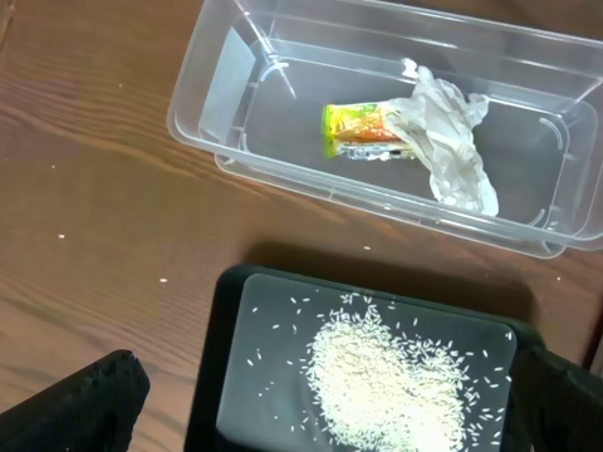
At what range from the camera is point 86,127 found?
1.521ft

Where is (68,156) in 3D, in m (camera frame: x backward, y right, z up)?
(-0.465, -0.258, 0.077)

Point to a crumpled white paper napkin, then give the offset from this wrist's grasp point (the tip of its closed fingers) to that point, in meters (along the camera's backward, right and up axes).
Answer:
(452, 143), offset (-0.214, 0.113, 0.098)

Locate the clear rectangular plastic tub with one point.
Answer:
(598, 75)

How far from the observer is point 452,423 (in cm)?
33.6

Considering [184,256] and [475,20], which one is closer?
[475,20]

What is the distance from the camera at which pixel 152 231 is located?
42.9cm

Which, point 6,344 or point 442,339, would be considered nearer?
point 442,339

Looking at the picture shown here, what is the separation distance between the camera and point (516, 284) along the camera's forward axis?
13.36 inches

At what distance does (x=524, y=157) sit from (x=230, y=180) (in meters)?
0.276

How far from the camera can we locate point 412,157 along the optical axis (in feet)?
1.187

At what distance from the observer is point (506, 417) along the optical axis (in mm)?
327

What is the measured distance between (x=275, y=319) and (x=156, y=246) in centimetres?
14.7

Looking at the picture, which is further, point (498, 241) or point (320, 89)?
point (320, 89)

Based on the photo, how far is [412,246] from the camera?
1.195 feet

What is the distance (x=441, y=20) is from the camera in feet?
0.923

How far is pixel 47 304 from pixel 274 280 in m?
0.259

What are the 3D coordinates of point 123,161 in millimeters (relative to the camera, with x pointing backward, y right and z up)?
(-447, -190, 69)

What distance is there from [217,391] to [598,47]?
404 mm

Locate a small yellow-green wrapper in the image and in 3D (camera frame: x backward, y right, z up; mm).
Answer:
(357, 132), at (-355, 49, 82)
